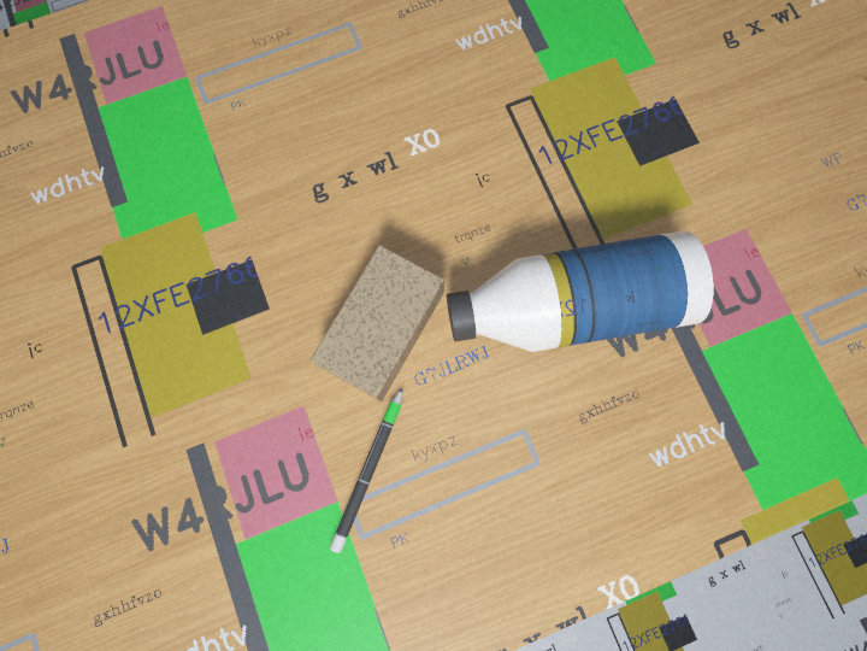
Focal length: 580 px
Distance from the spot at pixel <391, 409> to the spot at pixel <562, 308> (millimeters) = 123
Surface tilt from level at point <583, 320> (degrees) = 41
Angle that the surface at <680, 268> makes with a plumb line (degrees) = 89
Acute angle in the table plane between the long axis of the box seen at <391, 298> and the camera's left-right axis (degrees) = 61
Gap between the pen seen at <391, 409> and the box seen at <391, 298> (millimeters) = 5
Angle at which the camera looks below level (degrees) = 78
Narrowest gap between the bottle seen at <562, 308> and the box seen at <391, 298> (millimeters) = 5
